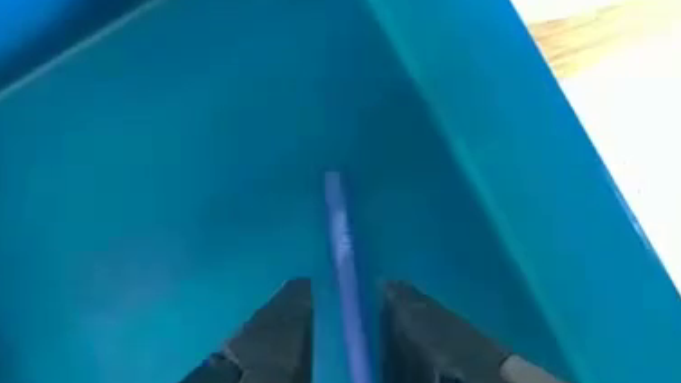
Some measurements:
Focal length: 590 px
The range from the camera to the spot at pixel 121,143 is 17.5 cm.
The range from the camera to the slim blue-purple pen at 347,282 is 16.9 cm.
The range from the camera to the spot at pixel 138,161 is 17.5 cm.
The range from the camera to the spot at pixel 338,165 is 17.3 cm.
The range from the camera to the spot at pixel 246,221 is 17.4 cm.
